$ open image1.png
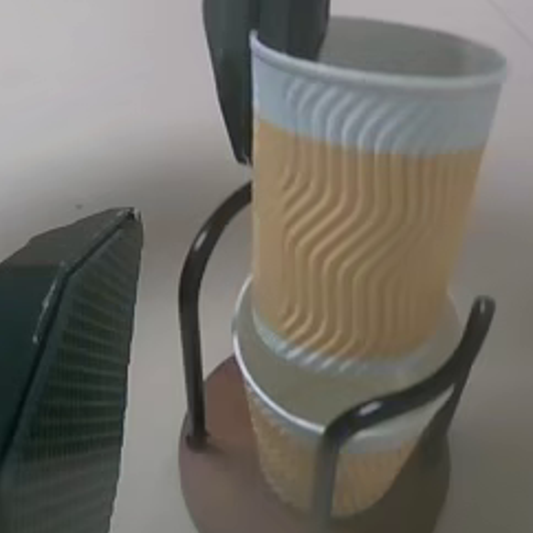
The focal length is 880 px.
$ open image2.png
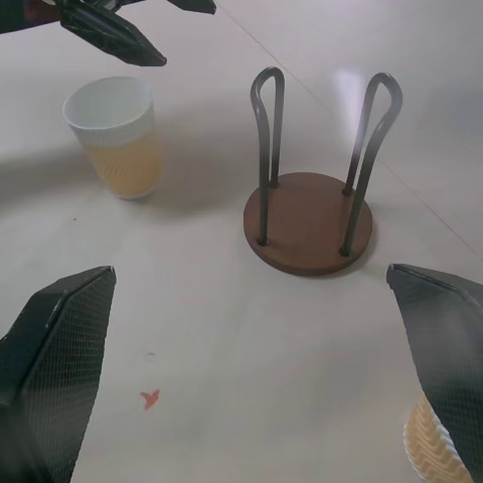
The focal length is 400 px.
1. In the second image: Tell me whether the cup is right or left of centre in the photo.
left
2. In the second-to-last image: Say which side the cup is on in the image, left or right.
right
